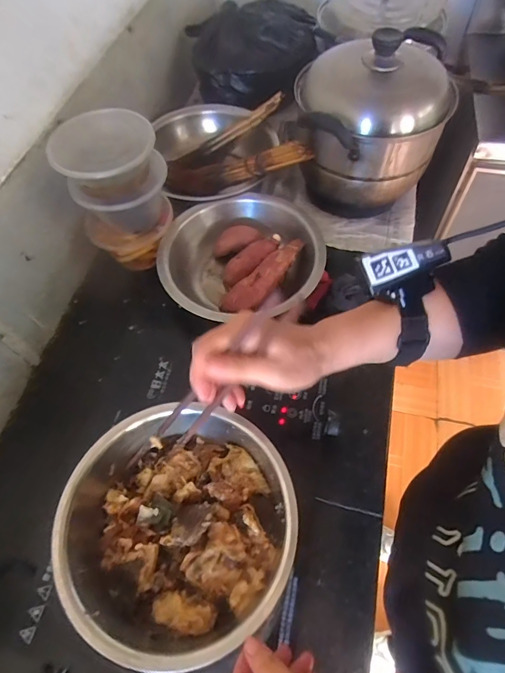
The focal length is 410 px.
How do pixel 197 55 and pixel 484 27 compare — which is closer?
pixel 197 55

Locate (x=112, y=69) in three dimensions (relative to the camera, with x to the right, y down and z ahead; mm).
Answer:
(-231, -442, 679)

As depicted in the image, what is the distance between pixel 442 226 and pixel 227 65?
0.624 metres

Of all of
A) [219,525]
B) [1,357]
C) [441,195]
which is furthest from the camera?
[441,195]

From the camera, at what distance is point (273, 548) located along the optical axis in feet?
1.313

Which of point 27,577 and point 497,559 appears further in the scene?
point 27,577

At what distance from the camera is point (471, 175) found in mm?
874

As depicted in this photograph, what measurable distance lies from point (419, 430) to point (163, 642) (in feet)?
3.665

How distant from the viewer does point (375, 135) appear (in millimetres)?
607

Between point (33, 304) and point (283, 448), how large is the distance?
0.417 m

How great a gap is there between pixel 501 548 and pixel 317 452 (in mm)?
323

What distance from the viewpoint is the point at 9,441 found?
1.885ft

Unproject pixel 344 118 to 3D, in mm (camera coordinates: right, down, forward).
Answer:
(136, -320, 605)

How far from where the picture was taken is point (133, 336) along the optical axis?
659mm

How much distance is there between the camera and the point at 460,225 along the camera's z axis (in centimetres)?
101.8

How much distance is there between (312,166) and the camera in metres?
0.688

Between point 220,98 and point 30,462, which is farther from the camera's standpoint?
point 220,98

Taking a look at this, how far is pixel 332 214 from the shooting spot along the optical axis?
0.780m

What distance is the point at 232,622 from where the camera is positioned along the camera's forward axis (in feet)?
1.231

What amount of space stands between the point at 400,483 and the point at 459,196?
802mm

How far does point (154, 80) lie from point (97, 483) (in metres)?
0.744

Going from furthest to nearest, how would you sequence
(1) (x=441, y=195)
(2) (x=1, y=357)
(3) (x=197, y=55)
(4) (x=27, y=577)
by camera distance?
1. (1) (x=441, y=195)
2. (3) (x=197, y=55)
3. (2) (x=1, y=357)
4. (4) (x=27, y=577)

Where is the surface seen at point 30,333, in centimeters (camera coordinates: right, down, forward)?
(-32.7, -0.5, 60.5)
